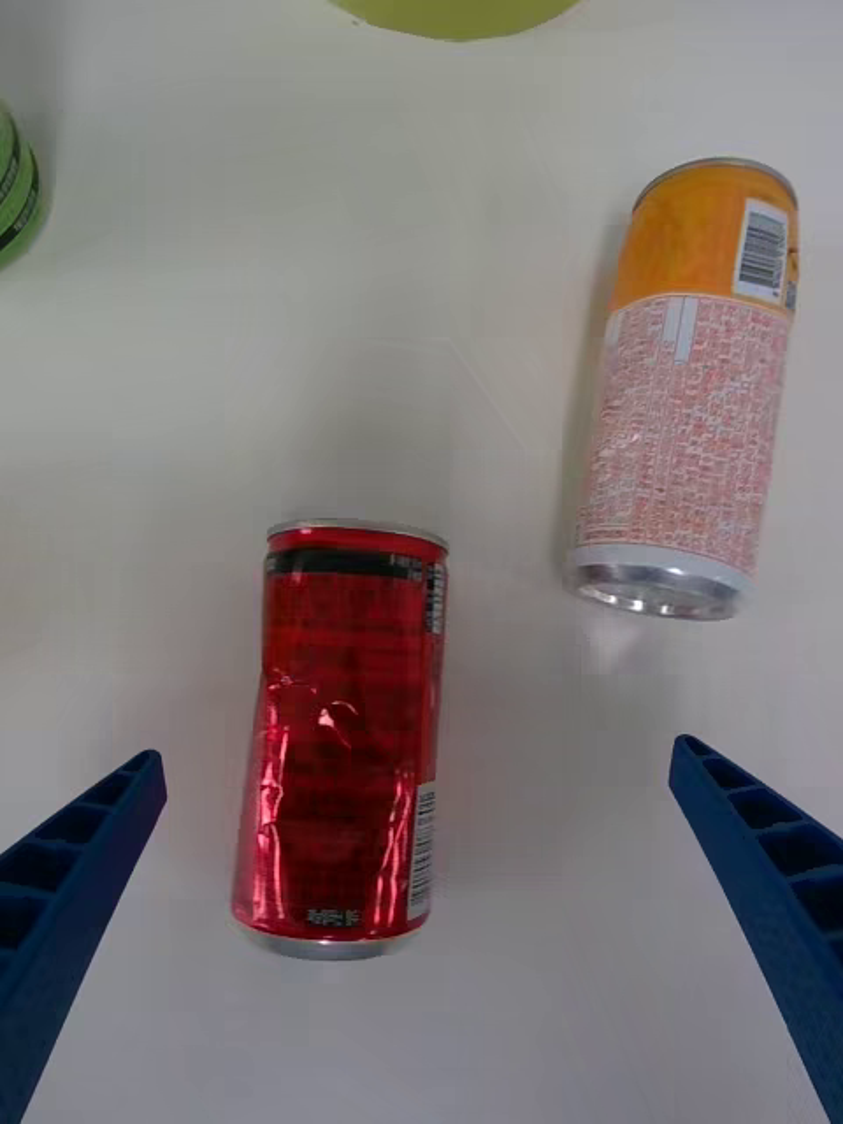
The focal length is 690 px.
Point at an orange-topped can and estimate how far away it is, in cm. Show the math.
Position in the image: (691, 418)
Endpoints: (652, 616), (721, 161)
Span in pixels = √((721 - 652)² + (616 - 161)²) = 460 px
Real span ≈ 14.0 cm
Depth = focal length · real span / span in pixels = 690 · 14.0 / 460 = 21.0 cm
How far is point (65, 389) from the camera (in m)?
0.227
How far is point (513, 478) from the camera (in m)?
0.235
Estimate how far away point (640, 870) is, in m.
0.215
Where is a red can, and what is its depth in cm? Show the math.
Position in the image: (346, 734)
Endpoints: (326, 958), (362, 524)
Span in pixels = √((362 - 326)² + (958 - 524)²) = 435 px
Real span ≈ 10.2 cm
Depth = focal length · real span / span in pixels = 690 · 10.2 / 435 = 16.2 cm
